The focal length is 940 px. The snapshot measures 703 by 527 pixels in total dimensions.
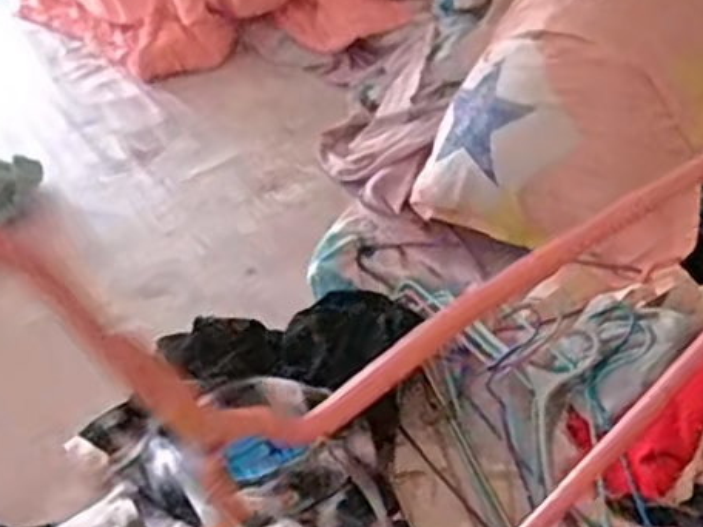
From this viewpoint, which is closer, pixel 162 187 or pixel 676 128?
pixel 676 128

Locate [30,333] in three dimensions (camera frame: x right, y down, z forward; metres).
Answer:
(-0.410, 0.093, 1.340)

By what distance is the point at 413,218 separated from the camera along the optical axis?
133.6 centimetres

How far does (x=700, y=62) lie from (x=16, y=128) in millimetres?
1124

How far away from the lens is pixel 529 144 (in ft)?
3.75

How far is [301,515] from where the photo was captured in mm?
947

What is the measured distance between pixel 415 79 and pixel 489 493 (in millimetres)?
650

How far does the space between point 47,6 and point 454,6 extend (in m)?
0.88

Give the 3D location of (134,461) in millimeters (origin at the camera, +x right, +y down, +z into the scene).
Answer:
(-216, 206, 1033)

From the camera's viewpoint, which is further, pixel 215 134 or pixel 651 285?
pixel 215 134

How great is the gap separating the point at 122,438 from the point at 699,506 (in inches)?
24.45

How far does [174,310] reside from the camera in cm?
126.4

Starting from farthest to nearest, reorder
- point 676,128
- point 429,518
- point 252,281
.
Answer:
point 252,281
point 676,128
point 429,518

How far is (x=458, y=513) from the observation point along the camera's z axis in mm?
1027

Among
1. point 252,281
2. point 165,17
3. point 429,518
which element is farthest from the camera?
point 165,17

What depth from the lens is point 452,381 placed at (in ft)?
3.73

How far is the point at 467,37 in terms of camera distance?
136.6 centimetres

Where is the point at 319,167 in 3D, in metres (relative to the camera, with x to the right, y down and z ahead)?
(-0.039, -0.141, 1.419)

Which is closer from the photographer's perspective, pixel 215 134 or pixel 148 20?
pixel 215 134

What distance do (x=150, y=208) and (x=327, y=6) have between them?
49.8 centimetres

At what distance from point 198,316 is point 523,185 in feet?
1.43

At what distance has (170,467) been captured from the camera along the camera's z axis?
1.01m

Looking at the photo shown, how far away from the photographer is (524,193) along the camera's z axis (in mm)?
1160
